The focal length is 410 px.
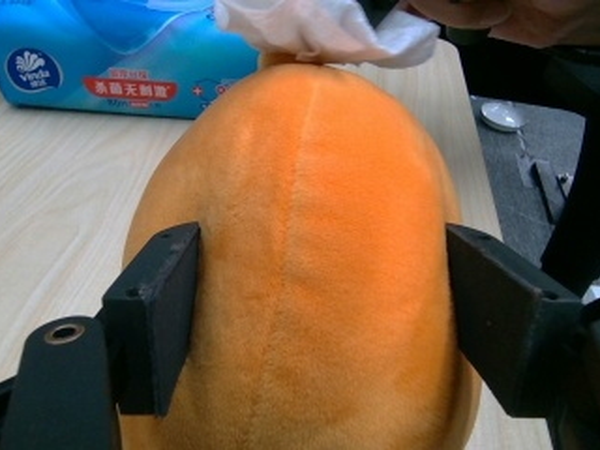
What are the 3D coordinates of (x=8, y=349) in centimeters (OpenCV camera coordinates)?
(-12.2, 5.2, 16.4)

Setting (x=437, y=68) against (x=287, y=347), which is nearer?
(x=287, y=347)

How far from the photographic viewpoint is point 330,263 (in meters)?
0.081

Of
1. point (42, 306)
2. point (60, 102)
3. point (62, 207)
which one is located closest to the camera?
point (42, 306)

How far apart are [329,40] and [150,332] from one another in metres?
0.084

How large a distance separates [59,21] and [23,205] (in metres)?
0.116

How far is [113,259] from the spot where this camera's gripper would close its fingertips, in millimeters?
131

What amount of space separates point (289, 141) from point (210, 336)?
0.044 metres

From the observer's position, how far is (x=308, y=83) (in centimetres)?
9.7

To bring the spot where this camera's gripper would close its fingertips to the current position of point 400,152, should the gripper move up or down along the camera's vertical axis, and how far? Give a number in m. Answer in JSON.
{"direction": "up", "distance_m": 0.024}

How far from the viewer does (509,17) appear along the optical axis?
219mm

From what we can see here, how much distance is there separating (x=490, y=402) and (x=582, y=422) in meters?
0.119

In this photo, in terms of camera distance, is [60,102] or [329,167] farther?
[60,102]

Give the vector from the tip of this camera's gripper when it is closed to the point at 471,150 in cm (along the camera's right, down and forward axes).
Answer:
(11.8, -6.1, 18.3)

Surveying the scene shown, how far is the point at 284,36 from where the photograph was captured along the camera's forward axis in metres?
0.109

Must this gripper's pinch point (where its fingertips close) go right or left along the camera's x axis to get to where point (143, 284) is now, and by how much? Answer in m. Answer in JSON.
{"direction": "left", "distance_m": 0.031}

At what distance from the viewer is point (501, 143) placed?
1.484m

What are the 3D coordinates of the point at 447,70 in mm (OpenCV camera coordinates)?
(136, -144, 382)

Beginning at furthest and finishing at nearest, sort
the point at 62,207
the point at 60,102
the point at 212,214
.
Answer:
the point at 60,102
the point at 62,207
the point at 212,214

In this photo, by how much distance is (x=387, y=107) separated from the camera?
0.103 metres

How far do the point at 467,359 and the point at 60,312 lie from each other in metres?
0.170

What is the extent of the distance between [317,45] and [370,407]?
0.088 m

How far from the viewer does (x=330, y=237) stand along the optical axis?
0.082 m

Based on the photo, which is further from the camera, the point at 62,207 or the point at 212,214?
the point at 62,207

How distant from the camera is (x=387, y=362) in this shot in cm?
7.8

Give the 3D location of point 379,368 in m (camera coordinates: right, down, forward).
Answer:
(0.015, 0.027, 0.077)

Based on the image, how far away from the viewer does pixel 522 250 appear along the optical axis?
1139 mm
